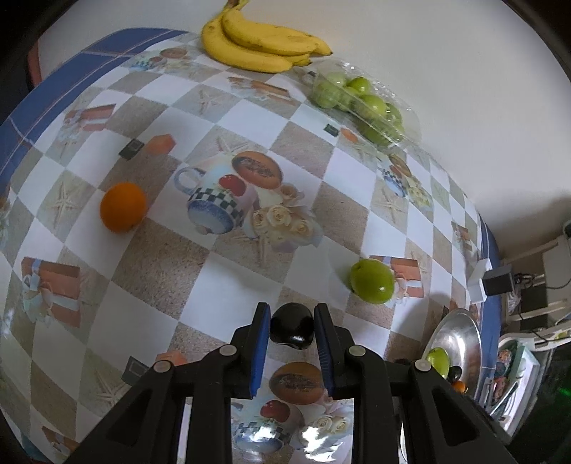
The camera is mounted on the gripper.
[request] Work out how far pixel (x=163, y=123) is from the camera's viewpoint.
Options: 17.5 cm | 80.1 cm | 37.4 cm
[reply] 17.5 cm
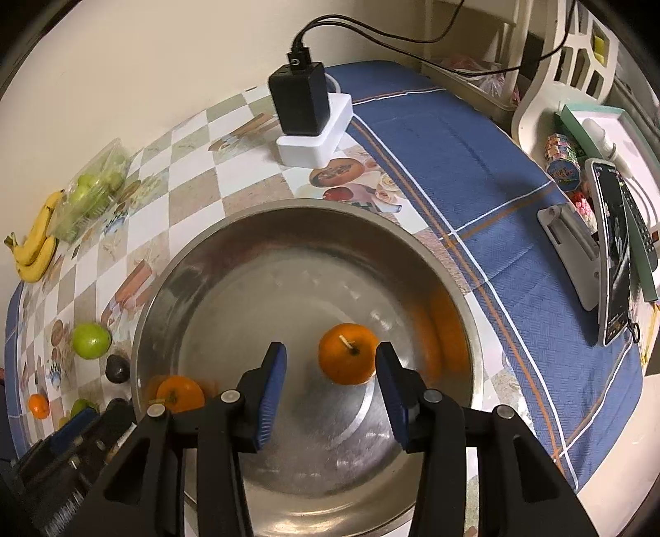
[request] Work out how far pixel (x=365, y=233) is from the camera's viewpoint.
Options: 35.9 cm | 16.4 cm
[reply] 16.4 cm
